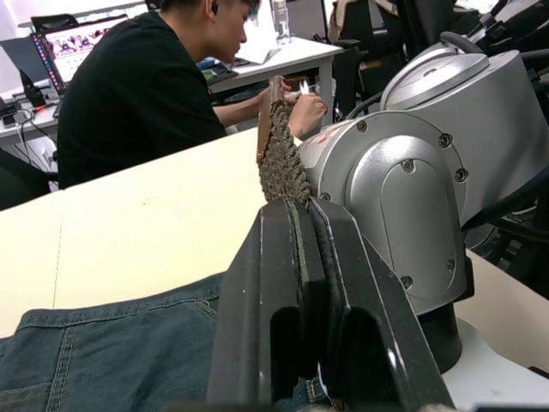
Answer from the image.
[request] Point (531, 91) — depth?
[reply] It's 6.1 in away.
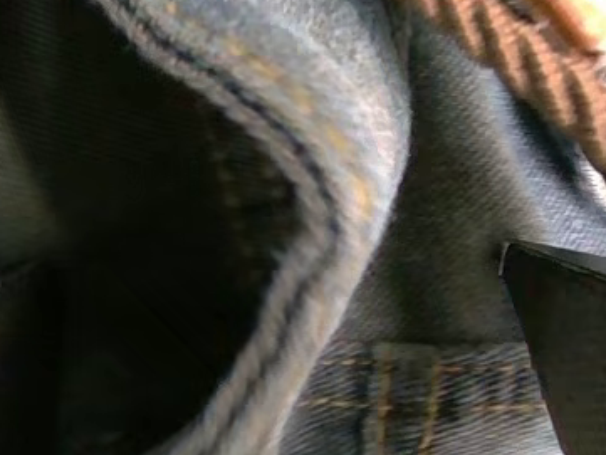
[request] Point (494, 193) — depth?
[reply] It's 4.3 in away.
